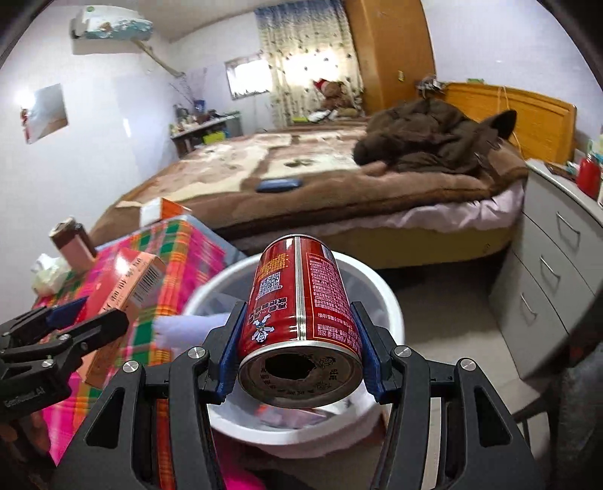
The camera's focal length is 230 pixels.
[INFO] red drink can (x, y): (298, 317)
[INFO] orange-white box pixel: (162, 209)
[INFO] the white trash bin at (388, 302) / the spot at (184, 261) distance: 0.329 meters
